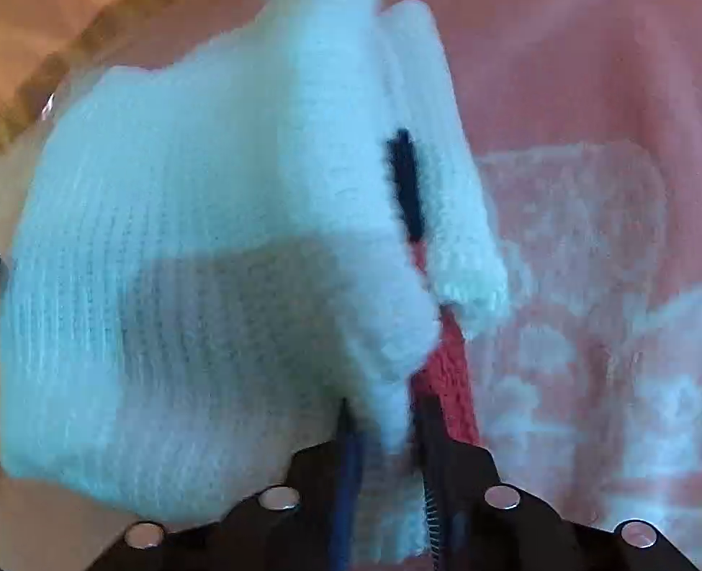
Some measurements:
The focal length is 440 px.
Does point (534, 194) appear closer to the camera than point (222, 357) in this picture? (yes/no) No
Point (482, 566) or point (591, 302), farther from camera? Of the pair point (482, 566) and point (591, 302), the one farther out is point (591, 302).
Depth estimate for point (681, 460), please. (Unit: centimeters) The depth at point (681, 460) is 11.0cm.
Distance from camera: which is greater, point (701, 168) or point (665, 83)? In terms of distance to the camera, between point (701, 168) and point (665, 83) the larger belongs to point (665, 83).
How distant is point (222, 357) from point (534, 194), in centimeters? distance from point (534, 194) to point (222, 357) is roughly 15.3cm
